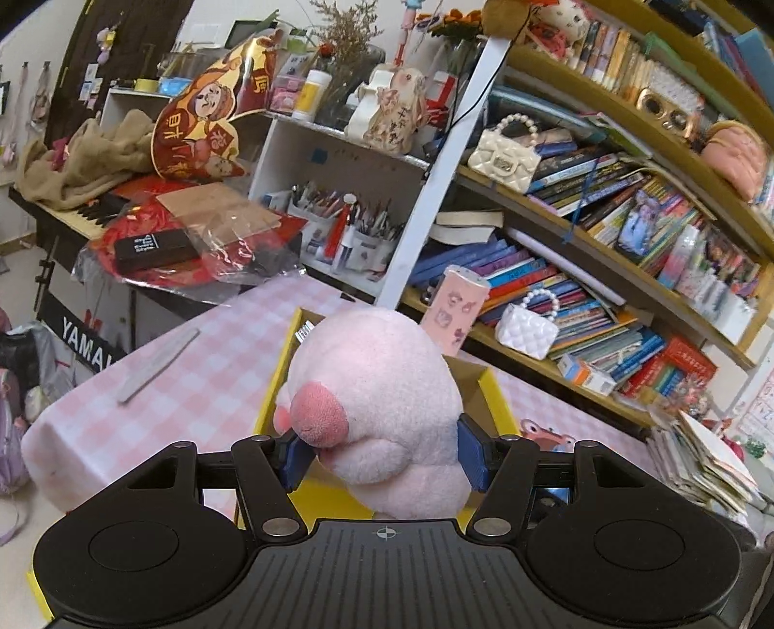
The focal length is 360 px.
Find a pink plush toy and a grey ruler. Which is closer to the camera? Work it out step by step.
Pink plush toy: at (372, 387), depth ~ 11.8 cm
Grey ruler: at (159, 366), depth ~ 36.9 cm
Compare the depths: 11.8 < 36.9
Closer: pink plush toy
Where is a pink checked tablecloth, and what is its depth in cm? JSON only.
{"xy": [193, 373], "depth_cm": 38.9}
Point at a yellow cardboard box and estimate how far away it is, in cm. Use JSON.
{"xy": [494, 392], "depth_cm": 38.9}
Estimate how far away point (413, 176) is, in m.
0.919
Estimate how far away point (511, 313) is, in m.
0.708
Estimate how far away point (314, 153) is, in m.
0.946
